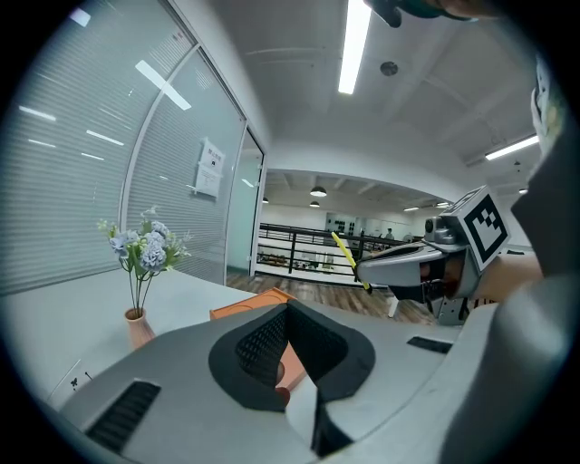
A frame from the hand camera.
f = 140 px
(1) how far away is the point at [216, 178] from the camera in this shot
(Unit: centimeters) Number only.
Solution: 120.1
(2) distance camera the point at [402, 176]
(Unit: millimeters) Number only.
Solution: 2272
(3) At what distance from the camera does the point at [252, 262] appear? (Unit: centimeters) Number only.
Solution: 259.4
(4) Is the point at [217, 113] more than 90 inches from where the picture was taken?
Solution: no
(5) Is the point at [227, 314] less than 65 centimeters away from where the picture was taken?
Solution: yes
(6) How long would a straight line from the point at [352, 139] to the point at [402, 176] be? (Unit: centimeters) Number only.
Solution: 130.2
